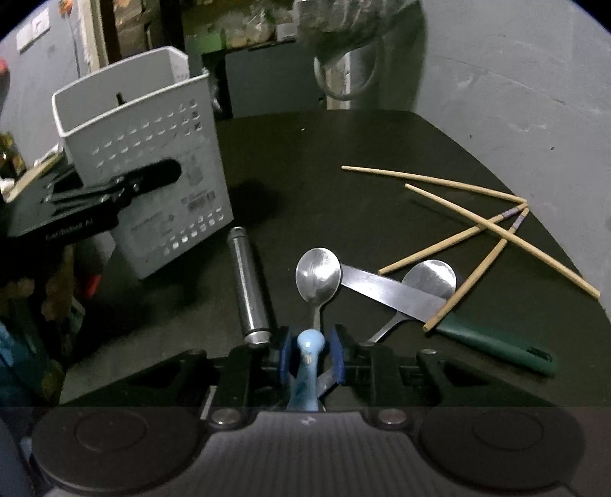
What's the distance between the flat steel knife blade at (x=390, y=293) and the white perforated plastic basket at (x=152, y=158) (inches)?
=> 7.8
Assess if the round steel spoon bowl at (x=318, y=274) is at a larger distance from the camera than the surface at (x=290, y=239).
=> no
Depth of the white perforated plastic basket at (x=152, y=158) from the viewer (inches)?
=> 6.9
From the camera's point of view, how much farther is the surface at (x=378, y=157) than the surface at (x=170, y=62) (inches)?
=> 6.3
Checking: how far is the round steel spoon bowl at (x=318, y=274) from the surface at (x=378, y=157) (inches)?
=> 9.0
The flat steel knife blade at (x=390, y=293) vs the surface at (x=321, y=105): is the first one nearer the camera?
=> yes
